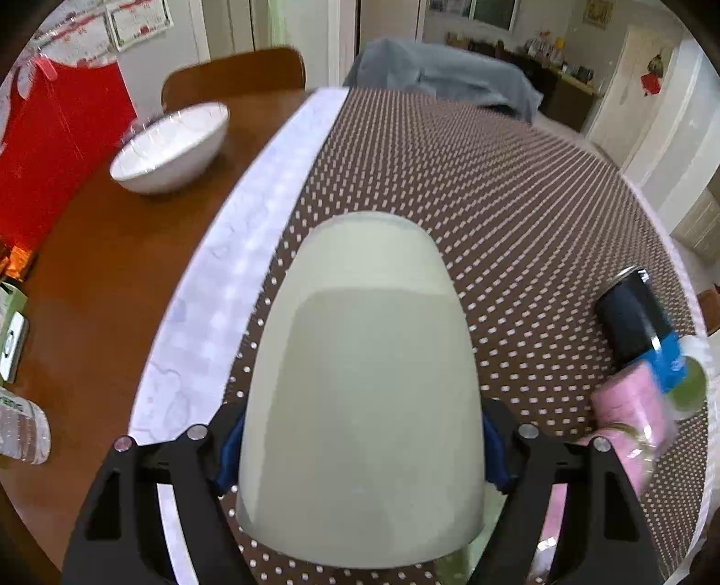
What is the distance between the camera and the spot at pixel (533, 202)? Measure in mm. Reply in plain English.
The spot at pixel (533, 202) is at a depth of 271 millimetres.
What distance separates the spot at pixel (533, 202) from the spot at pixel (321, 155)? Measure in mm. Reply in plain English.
The distance from the spot at pixel (533, 202) to the spot at pixel (321, 155) is 250 millimetres.
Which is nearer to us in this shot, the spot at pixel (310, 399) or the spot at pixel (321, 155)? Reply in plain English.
Between the spot at pixel (310, 399) and the spot at pixel (321, 155), the one that comes first in depth is the spot at pixel (310, 399).
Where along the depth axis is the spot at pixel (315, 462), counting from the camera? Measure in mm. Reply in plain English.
The distance between the lens and the spot at pixel (315, 462) is 63 millimetres.
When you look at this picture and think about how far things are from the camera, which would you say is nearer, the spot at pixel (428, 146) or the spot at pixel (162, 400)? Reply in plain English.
Measured from the camera, the closer of the spot at pixel (428, 146) and the spot at pixel (162, 400) is the spot at pixel (162, 400).
